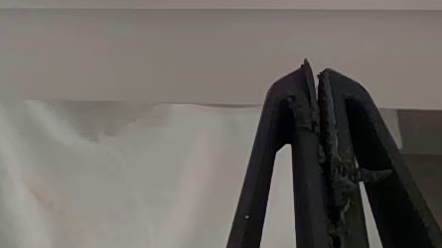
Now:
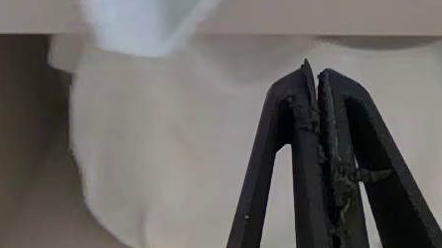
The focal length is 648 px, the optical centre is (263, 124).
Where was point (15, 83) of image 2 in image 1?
out of view
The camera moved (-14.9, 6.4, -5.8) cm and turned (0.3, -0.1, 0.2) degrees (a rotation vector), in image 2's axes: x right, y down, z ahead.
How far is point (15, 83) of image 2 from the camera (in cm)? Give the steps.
In image 1: out of view, so can't triangulate
Estimated depth ≈ 91.7 cm
